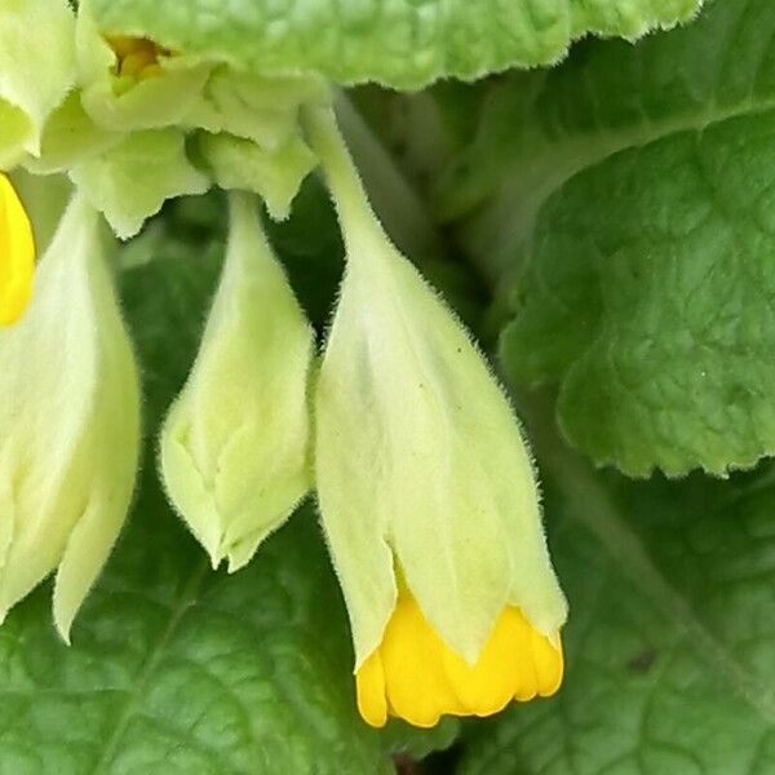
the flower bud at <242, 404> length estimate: 0.013 metres
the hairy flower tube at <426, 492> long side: 0.022 metres
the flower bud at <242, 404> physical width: 0.005 metres
